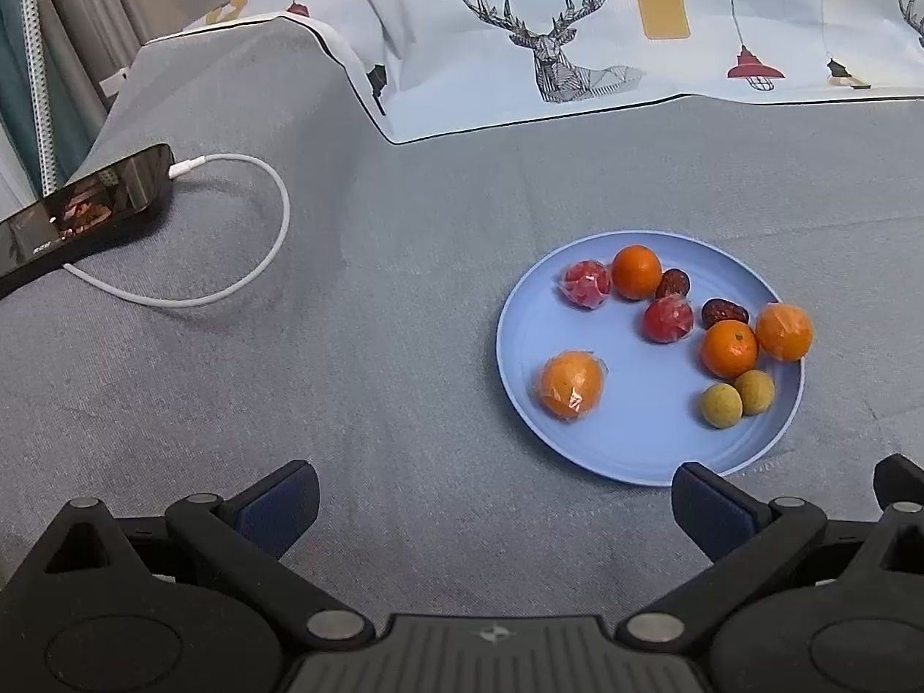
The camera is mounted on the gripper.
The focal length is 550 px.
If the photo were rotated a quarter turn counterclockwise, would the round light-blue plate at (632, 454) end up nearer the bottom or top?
top
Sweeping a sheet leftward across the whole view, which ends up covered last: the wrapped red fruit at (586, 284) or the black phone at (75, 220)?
the black phone
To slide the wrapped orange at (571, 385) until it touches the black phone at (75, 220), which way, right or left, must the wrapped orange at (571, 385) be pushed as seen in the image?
left
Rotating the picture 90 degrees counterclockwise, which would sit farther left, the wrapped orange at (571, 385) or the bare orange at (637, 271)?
the bare orange
